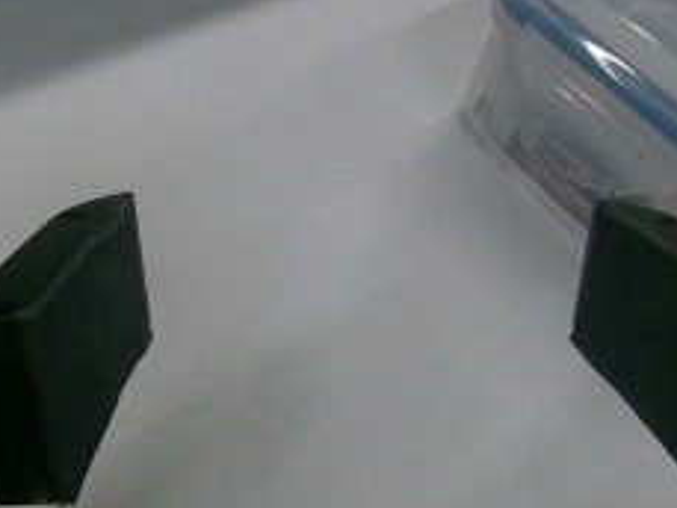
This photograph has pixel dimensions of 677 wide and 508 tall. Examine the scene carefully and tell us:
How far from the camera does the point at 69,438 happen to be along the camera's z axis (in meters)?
0.08

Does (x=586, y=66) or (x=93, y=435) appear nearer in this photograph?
(x=93, y=435)

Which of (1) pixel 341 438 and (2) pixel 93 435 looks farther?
(1) pixel 341 438

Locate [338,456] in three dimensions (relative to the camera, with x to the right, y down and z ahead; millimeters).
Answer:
(0, 43, 136)

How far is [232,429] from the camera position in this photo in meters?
0.14

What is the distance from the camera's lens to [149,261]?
151mm

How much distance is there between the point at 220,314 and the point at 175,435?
0.096ft

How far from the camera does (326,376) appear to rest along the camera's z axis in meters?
0.14

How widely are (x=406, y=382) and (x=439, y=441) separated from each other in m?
0.01

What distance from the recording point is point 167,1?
0.657 ft

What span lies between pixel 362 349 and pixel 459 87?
0.10 m

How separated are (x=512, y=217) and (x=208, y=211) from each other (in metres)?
0.08

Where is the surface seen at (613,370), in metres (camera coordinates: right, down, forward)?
(0.043, 0.018, 0.101)

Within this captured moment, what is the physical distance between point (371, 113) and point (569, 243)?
67 mm

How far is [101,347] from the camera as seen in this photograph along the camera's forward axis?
0.09m

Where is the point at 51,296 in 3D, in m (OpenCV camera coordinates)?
(-0.033, 0.005, 0.074)

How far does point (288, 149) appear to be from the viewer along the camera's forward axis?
0.582 feet

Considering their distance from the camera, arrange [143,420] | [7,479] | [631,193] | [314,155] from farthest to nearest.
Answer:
[314,155] > [631,193] > [143,420] > [7,479]

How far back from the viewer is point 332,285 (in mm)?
157

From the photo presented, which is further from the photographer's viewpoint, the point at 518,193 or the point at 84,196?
the point at 518,193

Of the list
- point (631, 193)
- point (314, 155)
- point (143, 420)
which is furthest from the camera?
point (314, 155)

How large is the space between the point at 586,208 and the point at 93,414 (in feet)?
0.44

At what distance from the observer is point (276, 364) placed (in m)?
0.14
